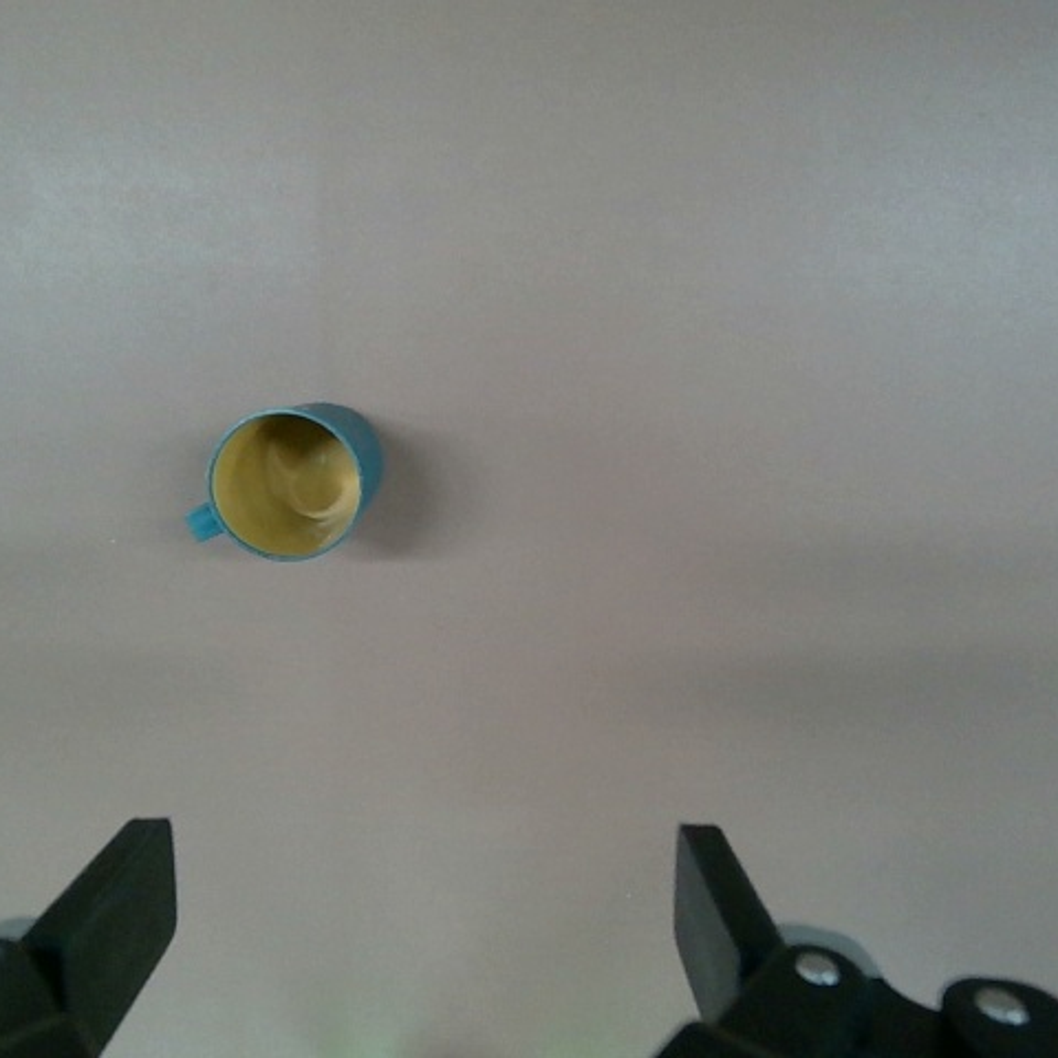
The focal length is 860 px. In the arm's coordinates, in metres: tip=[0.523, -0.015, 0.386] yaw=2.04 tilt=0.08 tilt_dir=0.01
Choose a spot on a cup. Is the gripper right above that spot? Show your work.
Cup: at (296, 472)
Where the gripper would land: (489, 511)
Error right in the image ≈ -0.122 m
Error up in the image ≈ 0.027 m
Image right, in the arm's axes = (cos(yaw), sin(yaw)) = (cos(2.04), sin(2.04)) = (-0.452, 0.892)
Image up, in the arm's axes = (-sin(yaw), cos(yaw)) = (-0.892, -0.452)
Move = error right × image right + error up × image up = -0.122 × (-0.452, 0.892) + 0.027 × (-0.892, -0.452) = (0.031, -0.121) m
Target = tip + move = (0.523, -0.015) + (0.031, -0.121) = (0.554, -0.136) m
Distance to move = √(0.031² + (-0.121)²) = 0.125 m
Lined up (within 0.02 m)? 0.125 ≥ 0.02, so no
